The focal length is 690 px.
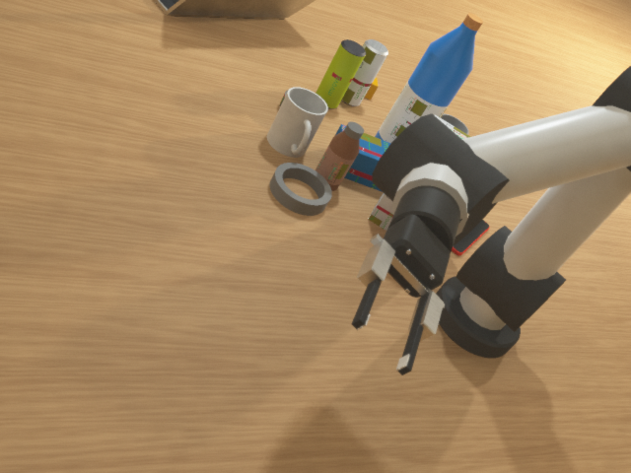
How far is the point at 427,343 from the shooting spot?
102.1 centimetres

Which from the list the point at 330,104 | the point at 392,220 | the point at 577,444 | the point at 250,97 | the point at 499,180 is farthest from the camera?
the point at 330,104

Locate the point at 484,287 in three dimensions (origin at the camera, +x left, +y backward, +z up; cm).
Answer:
(-24.6, -100.5, -7.4)

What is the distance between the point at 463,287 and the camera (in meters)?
1.098

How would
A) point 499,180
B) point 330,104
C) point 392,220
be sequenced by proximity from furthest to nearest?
point 330,104 > point 499,180 > point 392,220

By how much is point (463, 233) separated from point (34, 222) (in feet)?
1.747

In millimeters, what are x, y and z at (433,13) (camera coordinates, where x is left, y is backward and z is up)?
(-356, -2086, 675)

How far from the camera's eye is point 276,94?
1.349 meters

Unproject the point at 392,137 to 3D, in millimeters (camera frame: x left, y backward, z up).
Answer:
(-146, -1298, 186)

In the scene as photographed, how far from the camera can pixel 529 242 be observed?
94.9 centimetres

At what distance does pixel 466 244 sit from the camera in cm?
124.0

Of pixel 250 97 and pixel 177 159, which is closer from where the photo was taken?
pixel 177 159

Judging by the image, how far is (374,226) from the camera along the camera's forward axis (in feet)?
3.852

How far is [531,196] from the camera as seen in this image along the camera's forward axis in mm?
1502

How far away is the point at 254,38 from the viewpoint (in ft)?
4.837

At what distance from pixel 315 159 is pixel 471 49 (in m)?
0.331

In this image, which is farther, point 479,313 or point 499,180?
point 479,313

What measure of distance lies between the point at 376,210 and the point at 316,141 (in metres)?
0.208

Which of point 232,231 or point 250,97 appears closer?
point 232,231

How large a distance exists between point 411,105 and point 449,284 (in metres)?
0.357

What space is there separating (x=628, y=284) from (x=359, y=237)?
0.637m

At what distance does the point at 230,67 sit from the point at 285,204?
387 millimetres

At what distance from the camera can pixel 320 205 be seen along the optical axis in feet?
3.647
